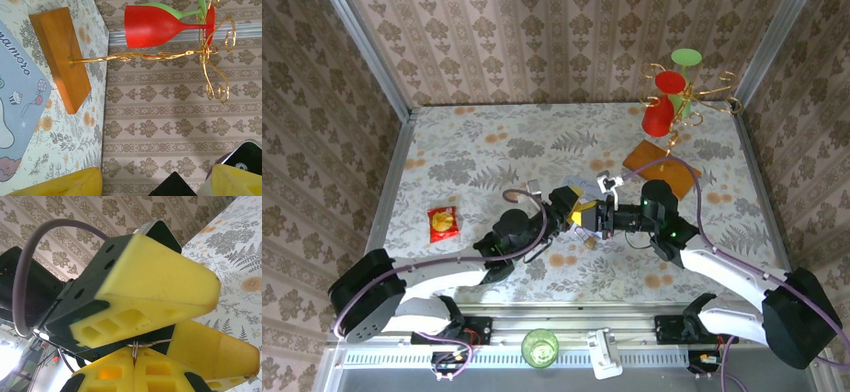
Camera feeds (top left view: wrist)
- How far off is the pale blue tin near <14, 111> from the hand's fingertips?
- 17.7 cm
